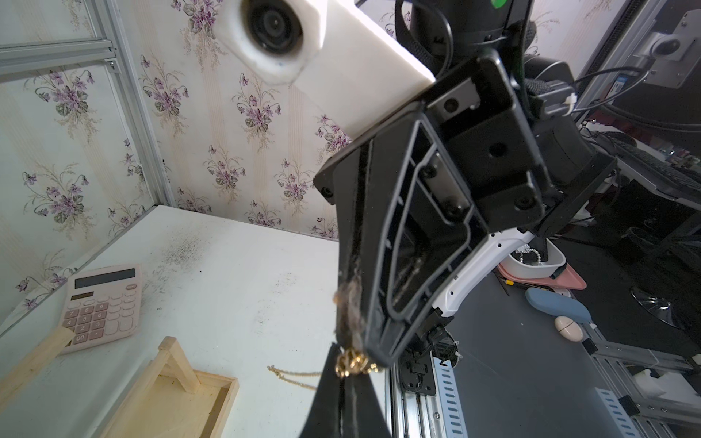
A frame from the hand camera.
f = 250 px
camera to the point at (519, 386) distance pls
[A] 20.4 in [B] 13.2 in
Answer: [A] 20.4 in
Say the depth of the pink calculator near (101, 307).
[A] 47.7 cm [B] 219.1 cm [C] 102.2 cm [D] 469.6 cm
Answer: [A] 47.7 cm
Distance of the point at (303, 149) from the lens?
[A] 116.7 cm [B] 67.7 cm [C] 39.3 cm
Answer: [B] 67.7 cm
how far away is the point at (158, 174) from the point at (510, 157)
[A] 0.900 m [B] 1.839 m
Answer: [A] 0.900 m
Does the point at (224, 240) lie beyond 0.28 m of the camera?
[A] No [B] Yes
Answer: [B] Yes
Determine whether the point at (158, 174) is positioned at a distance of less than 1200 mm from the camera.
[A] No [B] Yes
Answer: [B] Yes
